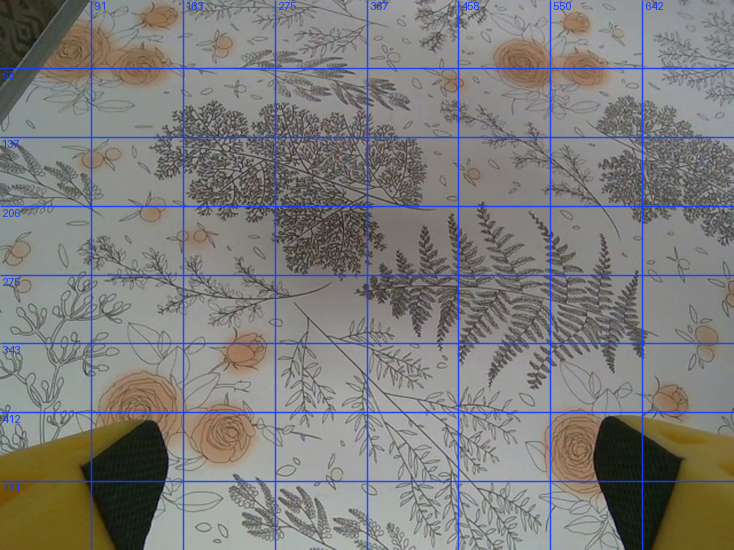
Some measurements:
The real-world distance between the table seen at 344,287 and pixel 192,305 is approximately 7.9cm.
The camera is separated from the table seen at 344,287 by 23.7cm.
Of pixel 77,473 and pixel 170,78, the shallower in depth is pixel 77,473.
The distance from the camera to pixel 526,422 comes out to 22.3cm.
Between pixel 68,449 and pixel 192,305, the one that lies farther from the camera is pixel 192,305.
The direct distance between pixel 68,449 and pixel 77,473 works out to 1.0cm.
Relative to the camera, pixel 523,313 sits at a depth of 24.0cm.
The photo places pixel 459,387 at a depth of 22.6cm.
